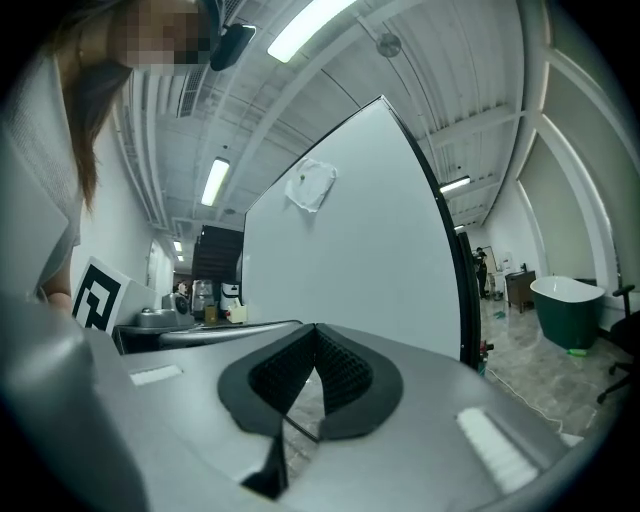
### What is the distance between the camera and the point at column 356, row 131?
about 0.430 metres

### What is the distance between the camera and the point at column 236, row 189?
about 2.205 metres

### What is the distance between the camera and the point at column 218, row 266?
about 3.800 metres

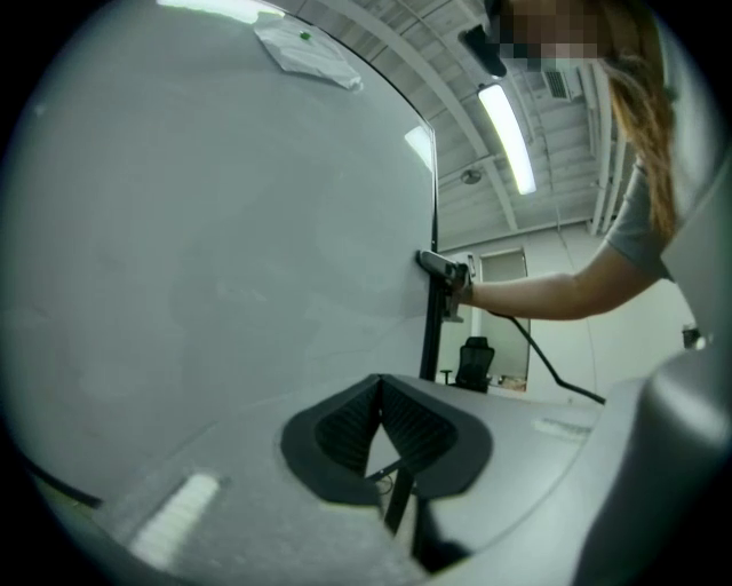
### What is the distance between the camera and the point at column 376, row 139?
about 0.209 metres

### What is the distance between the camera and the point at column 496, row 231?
about 2.094 metres

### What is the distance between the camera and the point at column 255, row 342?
about 0.105 metres

